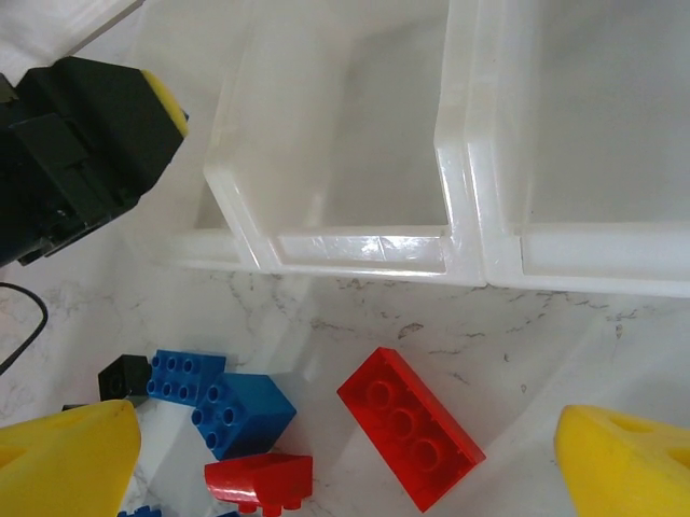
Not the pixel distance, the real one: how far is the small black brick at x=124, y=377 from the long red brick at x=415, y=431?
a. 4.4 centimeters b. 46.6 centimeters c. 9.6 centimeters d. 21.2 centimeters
d. 21.2 centimeters
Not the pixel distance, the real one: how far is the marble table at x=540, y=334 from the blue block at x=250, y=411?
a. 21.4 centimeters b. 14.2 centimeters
b. 14.2 centimeters
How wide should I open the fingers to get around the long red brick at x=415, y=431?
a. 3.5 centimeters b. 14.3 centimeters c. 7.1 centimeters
a. 3.5 centimeters
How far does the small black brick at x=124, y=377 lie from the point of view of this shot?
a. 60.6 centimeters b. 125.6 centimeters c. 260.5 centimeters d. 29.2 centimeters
d. 29.2 centimeters
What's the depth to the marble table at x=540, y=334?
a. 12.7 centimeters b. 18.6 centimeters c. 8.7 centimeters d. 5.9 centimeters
b. 18.6 centimeters
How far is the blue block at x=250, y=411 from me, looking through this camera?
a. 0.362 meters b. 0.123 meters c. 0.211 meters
c. 0.211 meters
